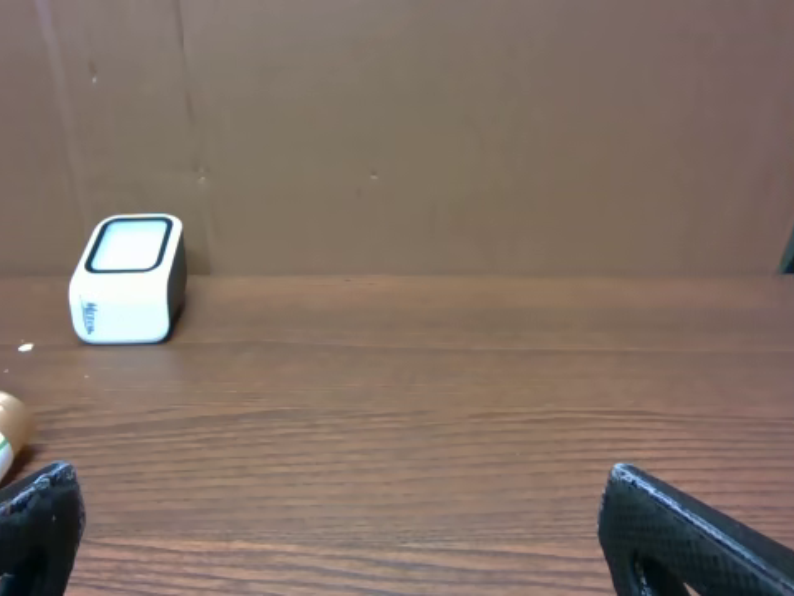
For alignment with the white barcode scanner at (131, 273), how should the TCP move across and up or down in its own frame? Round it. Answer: left by 0.19 m / down by 0.11 m
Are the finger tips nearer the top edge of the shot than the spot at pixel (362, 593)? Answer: yes
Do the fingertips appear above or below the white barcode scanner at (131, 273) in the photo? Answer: below
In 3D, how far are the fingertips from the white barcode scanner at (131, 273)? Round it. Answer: roughly 0.44 m
